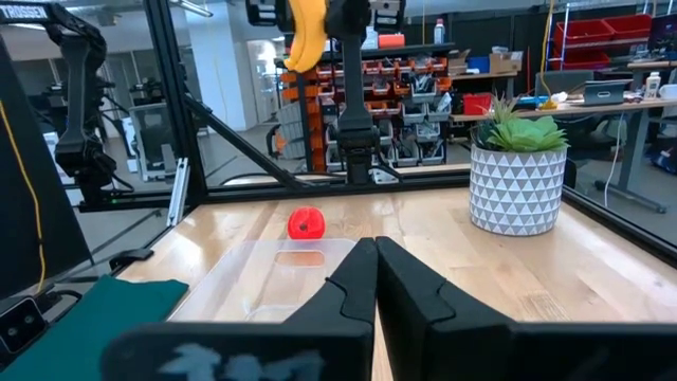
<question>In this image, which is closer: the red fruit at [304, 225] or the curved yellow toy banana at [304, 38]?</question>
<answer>The curved yellow toy banana</answer>
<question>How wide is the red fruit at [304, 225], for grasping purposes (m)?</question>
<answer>0.055 meters</answer>
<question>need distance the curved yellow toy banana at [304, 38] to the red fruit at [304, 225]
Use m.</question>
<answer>0.275 meters</answer>
